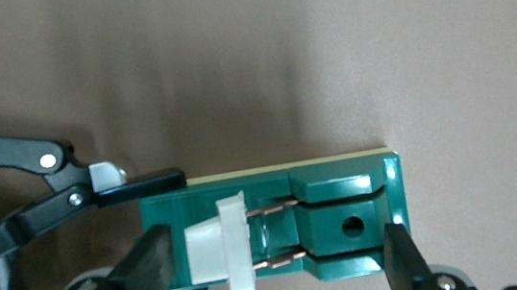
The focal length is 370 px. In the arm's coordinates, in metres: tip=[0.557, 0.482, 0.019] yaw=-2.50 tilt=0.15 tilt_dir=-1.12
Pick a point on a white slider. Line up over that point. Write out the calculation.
White slider: at (222, 245)
Spot straight below the gripper: (276, 238)
Offset right in the image ~ -0.021 m
Offset up in the image ~ 0.004 m
Image right, in the arm's axes = (cos(yaw), sin(yaw)) = (cos(-2.50), sin(-2.50)) = (-0.801, -0.598)
Image up, in the arm's axes = (-sin(yaw), cos(yaw)) = (0.598, -0.801)
Move = offset right * image right + offset up * image up = -0.021 * (-0.801, -0.598) + 0.004 * (0.598, -0.801) = (0.019, 0.009) m
New position = tip + move = (0.557, 0.482) + (0.019, 0.009) = (0.576, 0.491) m
Length of the move = sqrt(0.019**2 + 0.009**2) = 0.021 m
Lined up already (within 0.02 m)? 0.021 >= 0.02, so no
